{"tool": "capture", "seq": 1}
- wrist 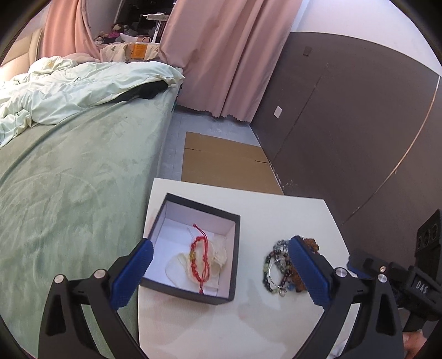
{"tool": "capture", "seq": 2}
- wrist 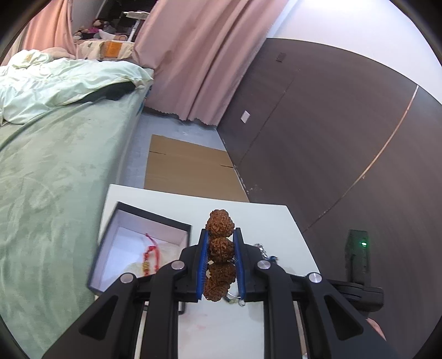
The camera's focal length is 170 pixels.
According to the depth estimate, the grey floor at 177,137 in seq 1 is 1235 mm from the camera.
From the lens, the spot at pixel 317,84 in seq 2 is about 737 mm away.
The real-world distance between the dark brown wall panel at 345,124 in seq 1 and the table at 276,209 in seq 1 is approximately 730 mm.
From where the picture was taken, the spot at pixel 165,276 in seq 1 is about 195 mm away.
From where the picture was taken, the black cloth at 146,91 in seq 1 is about 549 mm away.
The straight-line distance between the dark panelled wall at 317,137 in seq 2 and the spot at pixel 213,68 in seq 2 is 1099 mm.
